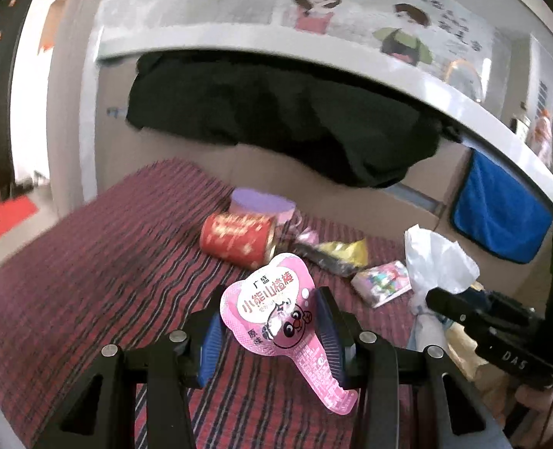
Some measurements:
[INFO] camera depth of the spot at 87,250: 23.3 centimeters
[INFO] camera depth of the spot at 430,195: 38.4 centimeters
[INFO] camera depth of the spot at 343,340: 7.4 centimeters
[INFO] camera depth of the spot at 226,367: 17.5 centimeters
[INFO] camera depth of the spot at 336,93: 33.6 centimeters
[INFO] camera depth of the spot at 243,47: 33.5 centimeters
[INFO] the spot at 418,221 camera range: 41.2 centimeters
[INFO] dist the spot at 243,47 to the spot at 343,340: 45.2 centimeters
